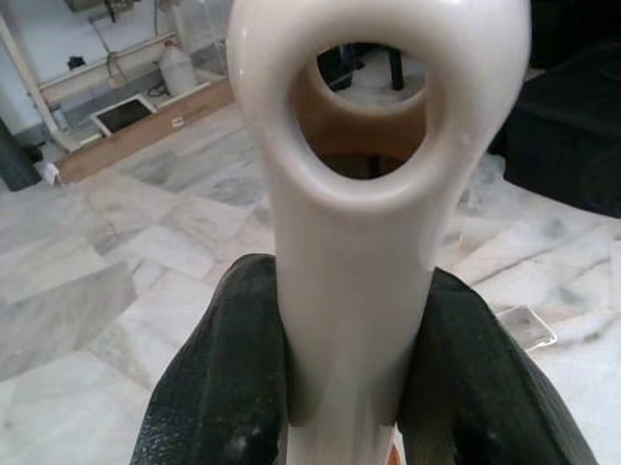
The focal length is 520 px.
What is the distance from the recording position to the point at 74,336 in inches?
49.65

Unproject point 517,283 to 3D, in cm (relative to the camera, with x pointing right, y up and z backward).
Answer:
(44.7, -11.1, -113.1)

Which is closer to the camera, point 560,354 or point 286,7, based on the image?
point 286,7

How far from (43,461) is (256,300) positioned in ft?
3.733

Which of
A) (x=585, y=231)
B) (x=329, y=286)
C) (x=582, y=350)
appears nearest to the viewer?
(x=329, y=286)

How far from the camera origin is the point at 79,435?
1.029 m

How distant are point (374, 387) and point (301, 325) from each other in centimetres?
1.7

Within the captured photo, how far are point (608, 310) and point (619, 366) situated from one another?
0.440 ft

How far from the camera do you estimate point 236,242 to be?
1.437 meters

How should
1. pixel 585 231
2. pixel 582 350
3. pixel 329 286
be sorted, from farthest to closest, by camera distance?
pixel 585 231
pixel 582 350
pixel 329 286

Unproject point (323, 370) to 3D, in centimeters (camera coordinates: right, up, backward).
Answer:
(0.2, -2.0, -7.3)

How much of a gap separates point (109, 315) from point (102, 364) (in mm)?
161

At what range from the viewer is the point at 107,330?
1.254m

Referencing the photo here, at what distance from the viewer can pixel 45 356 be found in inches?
48.35

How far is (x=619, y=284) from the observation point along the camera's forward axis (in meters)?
1.080

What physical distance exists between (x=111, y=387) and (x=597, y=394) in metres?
0.957

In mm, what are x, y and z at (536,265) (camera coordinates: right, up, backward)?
(502, -74, -1161)

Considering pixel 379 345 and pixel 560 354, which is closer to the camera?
pixel 379 345

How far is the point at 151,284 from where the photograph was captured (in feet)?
4.463

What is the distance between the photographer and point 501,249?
1.225 metres

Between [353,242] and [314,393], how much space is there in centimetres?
2.9

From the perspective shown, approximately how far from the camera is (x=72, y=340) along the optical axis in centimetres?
125.0
